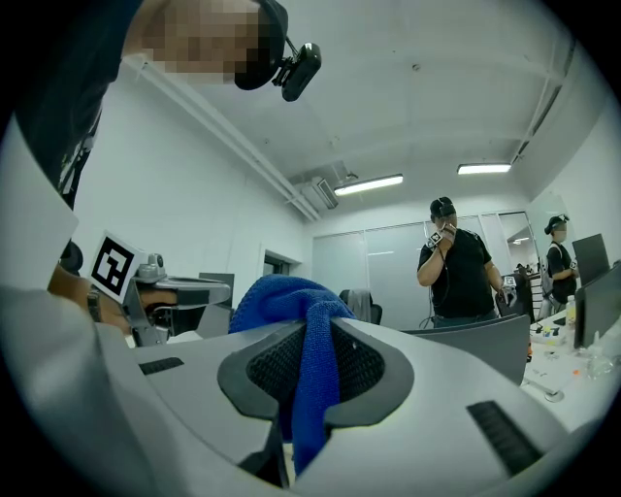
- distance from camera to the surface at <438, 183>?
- The camera is 223.3 centimetres from the surface at <438, 183>.
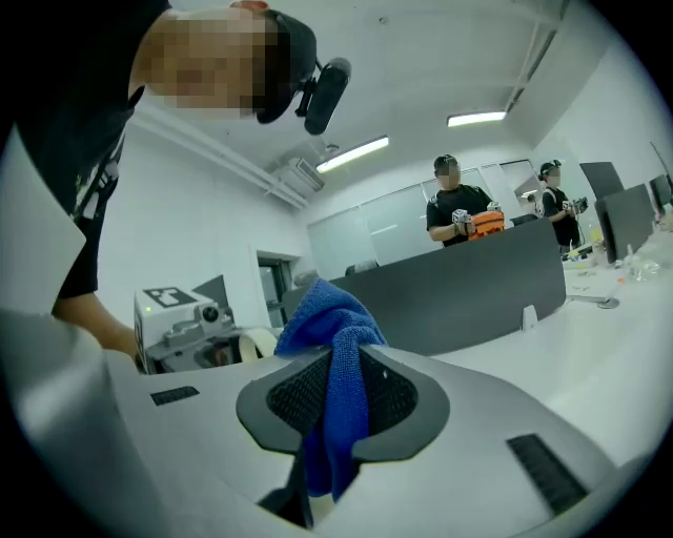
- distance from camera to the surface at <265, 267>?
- The camera is 265.5 centimetres from the surface at <265, 267>.
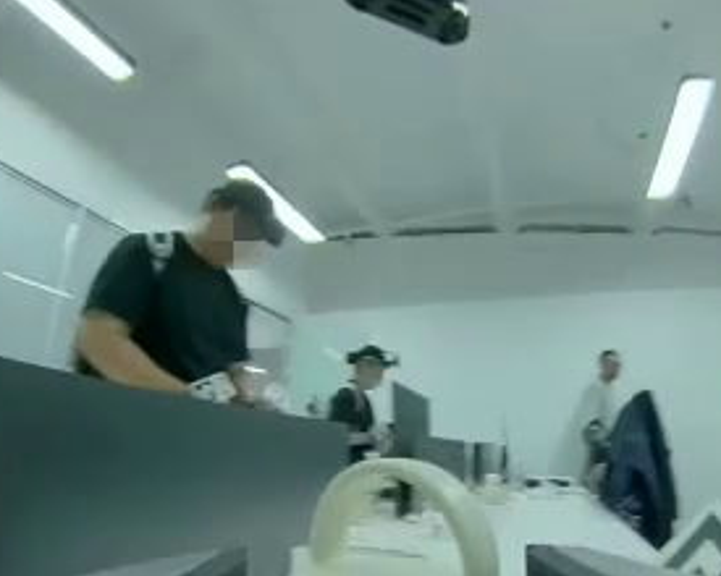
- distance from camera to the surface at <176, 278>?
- The camera is 102.7 centimetres from the surface at <176, 278>.
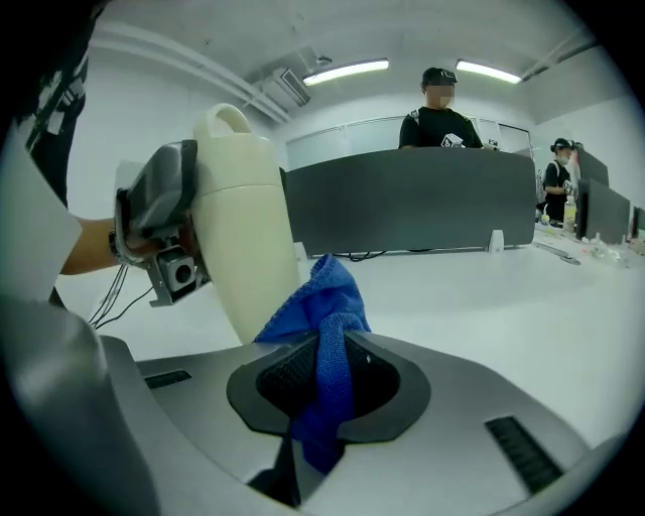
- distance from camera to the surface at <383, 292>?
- The camera is 24.8 centimetres from the surface at <383, 292>.
